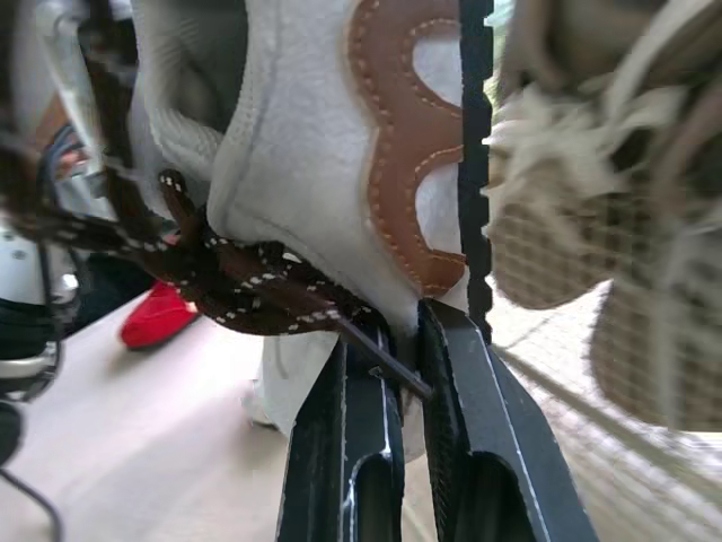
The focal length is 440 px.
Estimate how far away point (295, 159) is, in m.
0.069
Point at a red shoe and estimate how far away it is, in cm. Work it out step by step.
Location: (164, 315)
Endpoints: (139, 306), (171, 338)
Apparent size = √((171 - 139)² + (338 - 306)²) = 45 px
Actual size ≈ 5.2 cm
Distance = focal length × actual size / apparent size = 440 × 5.2 / 45 = 50.8 cm
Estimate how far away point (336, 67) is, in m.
0.067
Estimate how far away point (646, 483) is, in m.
0.239
